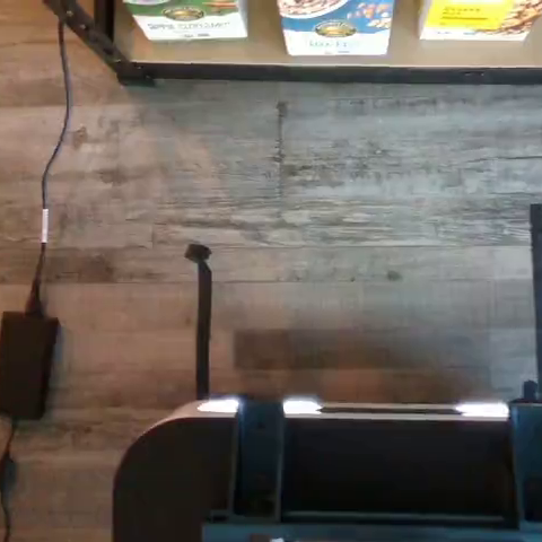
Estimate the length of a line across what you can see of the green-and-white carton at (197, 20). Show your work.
True size ≈ 12.7 cm
Edge pixels: (136, 20), (245, 20)
Apparent size = 245 - 136 = 109 px
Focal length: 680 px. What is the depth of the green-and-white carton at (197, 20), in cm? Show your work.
Depth = focal length × true size / apparent size = 680 × 12.7 / 109 = 79.2 cm
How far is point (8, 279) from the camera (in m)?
0.960
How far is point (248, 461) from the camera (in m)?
0.599
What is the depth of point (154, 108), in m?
0.951
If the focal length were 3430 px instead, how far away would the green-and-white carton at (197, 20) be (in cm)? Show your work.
Depth = focal length × true size / apparent size = 3430 × 12.7 / 109 = 399.6 cm
